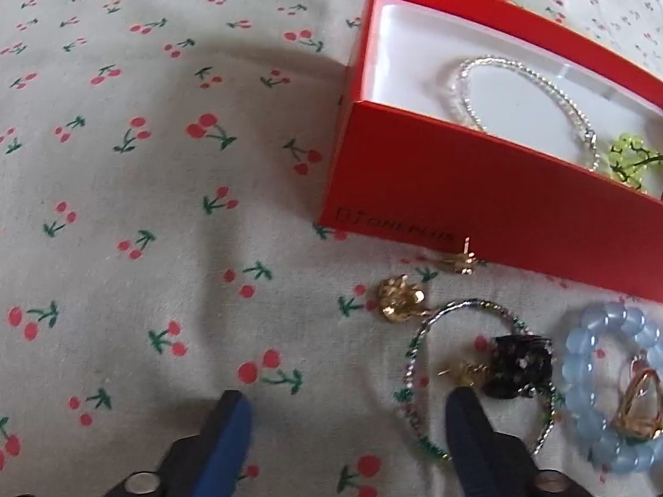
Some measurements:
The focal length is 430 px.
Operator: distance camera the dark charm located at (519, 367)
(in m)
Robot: 0.13
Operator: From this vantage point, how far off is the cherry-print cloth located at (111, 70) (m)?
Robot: 0.15
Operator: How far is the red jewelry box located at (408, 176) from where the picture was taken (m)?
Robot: 0.12
